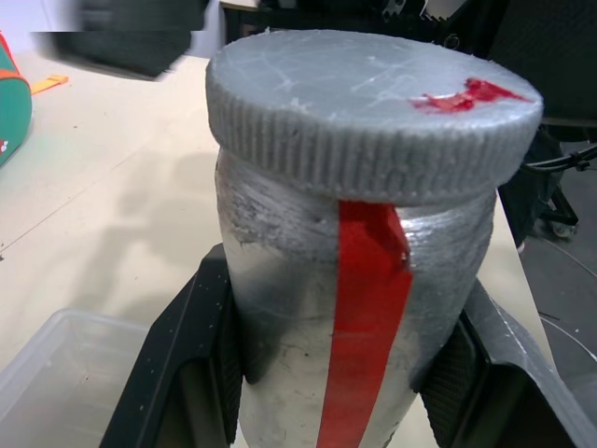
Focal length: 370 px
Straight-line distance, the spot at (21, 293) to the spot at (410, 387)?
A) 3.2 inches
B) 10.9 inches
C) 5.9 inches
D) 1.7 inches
B
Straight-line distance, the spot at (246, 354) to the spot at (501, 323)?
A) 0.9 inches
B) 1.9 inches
B
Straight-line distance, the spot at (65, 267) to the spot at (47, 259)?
0.7 inches.
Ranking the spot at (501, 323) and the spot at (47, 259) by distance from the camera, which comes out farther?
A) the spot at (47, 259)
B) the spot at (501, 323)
A
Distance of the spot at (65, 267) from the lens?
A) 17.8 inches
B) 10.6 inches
B
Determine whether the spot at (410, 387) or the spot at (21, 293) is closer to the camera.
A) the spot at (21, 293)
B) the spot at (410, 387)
B
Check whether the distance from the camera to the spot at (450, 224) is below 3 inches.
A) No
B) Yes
B
